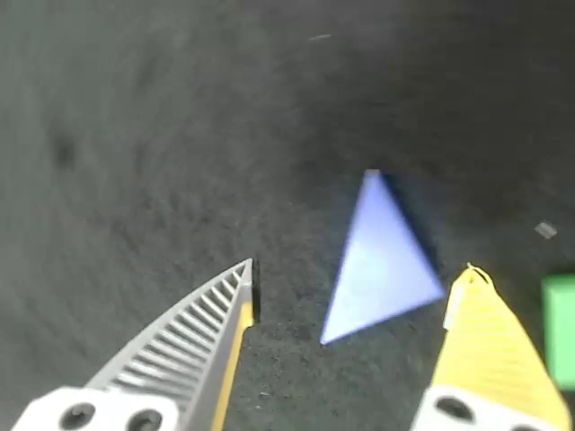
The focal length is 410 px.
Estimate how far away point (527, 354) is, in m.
0.09
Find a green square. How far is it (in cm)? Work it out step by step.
Pixel: (562, 331)
Edge pixels: (558, 276), (558, 387)
Size in the image = 387 - 276 = 111 px
Physical size ≈ 3.5 cm
Distance = focal length × physical size / size in the image = 410 × 3.5 / 111 = 12.9 cm
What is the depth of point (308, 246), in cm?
14.9
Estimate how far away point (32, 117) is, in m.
0.17
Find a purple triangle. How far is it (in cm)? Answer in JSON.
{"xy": [383, 259], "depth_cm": 14.1}
